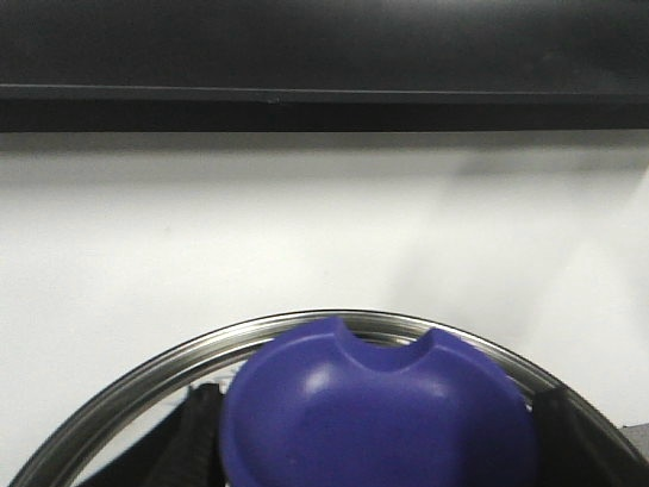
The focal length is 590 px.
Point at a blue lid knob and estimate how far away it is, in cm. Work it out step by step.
Pixel: (374, 457)
Endpoints: (221, 431), (535, 465)
Apparent span = sqrt((535 - 221)^2 + (465 - 431)^2) = 316 px
True span ≈ 5.8 cm
Depth = focal length * true span / apparent span = 590 * 5.8 / 316 = 10.8 cm
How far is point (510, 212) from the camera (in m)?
0.44
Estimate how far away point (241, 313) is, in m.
0.40
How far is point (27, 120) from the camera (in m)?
0.27
